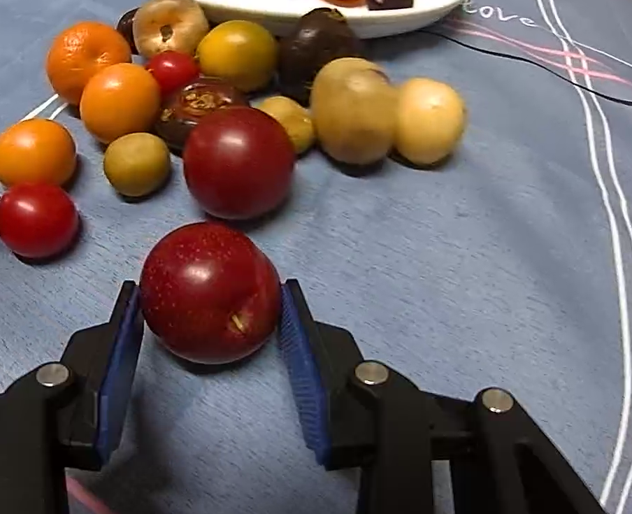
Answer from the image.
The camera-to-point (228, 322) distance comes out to 102 mm.
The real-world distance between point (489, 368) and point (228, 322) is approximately 94 mm.
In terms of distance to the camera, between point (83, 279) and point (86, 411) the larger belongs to point (83, 279).
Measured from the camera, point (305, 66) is 188 mm away.
